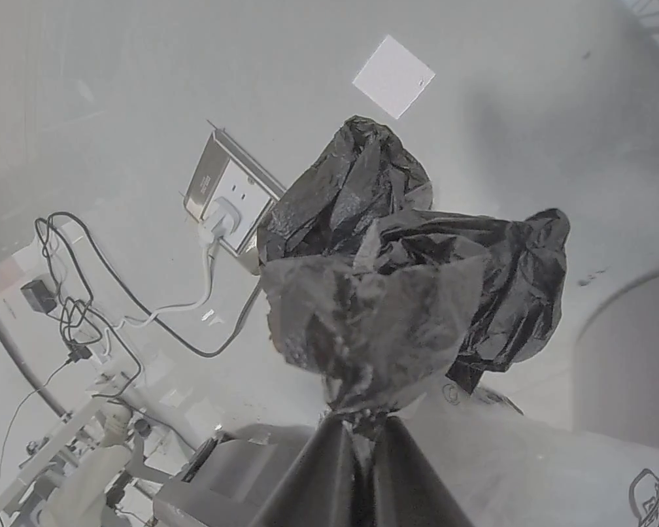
1. I want to know how far the point at 646,259 is from the camera. Use m. Format: JSON
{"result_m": 0.189}
2. Estimate the distance between the camera and the point at 358,163. Use m. Format: JSON
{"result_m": 0.099}
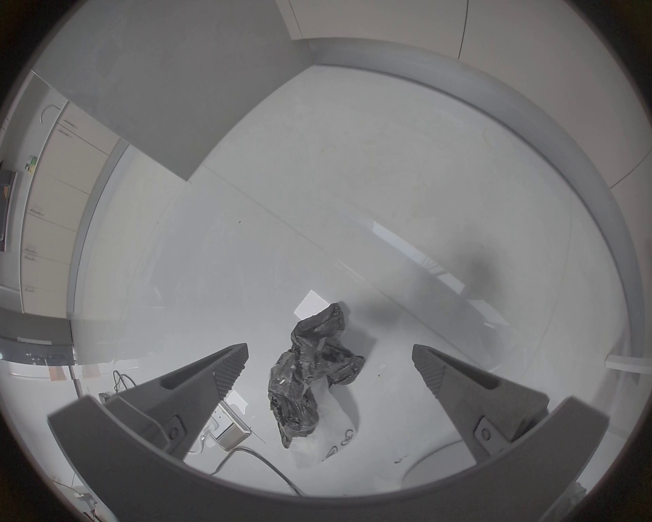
3. I want to know how far the point at 258,404 is from the camera. Use m. Format: JSON
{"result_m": 0.217}
4. Estimate the distance between the camera and the point at 236,395. Use m. Format: JSON
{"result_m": 0.227}
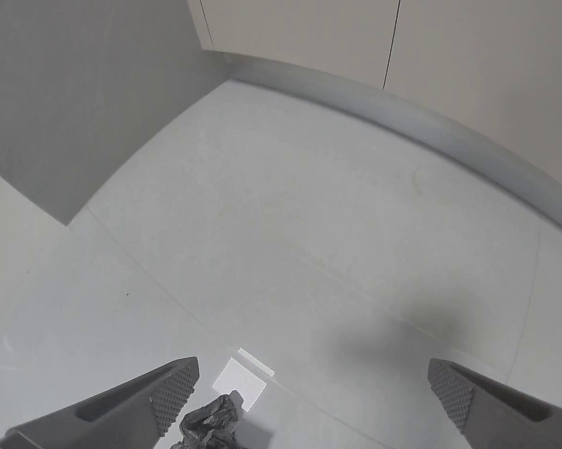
5. I want to know how far the point at 110,85 is from the camera. Use m. Format: JSON
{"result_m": 0.373}
6. Estimate the distance between the camera and the point at 186,318. Use m. Format: JSON
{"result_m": 0.308}
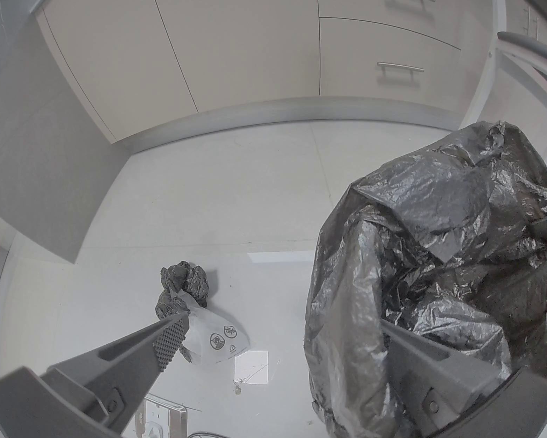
7. I want to know how far the point at 329,97 is from the camera. Use m. Format: JSON
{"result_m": 0.511}
8. Estimate the distance between the camera and the point at 241,73. Use m. Format: JSON
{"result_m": 0.415}
